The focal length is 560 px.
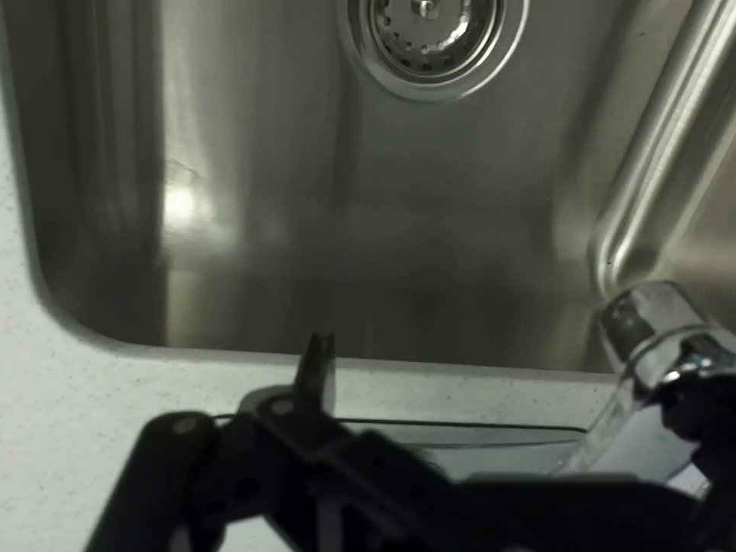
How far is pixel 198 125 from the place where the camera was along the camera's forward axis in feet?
1.185

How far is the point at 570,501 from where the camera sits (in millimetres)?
91

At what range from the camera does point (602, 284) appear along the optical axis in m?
0.432

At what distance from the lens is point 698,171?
1.252 feet

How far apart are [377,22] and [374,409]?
0.789 feet

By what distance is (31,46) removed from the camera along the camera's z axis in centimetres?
22.0

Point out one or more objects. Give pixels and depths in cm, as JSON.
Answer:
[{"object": "tap nozzle", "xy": [664, 326], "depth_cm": 15.1}]

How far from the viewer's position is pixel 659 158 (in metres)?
0.395

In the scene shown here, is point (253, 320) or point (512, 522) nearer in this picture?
point (512, 522)

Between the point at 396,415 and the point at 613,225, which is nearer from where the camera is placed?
the point at 396,415

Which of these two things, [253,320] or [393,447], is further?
[253,320]

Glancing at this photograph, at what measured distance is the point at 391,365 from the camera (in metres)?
0.306

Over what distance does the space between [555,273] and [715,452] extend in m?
0.325

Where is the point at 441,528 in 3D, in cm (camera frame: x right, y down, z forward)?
(1.0, 3.4, 7.5)

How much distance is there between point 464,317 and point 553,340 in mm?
63

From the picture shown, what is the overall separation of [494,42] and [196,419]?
33.3 cm

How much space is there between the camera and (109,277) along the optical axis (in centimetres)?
31.2

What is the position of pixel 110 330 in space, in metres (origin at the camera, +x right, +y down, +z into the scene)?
(-0.128, 0.027, 0.281)
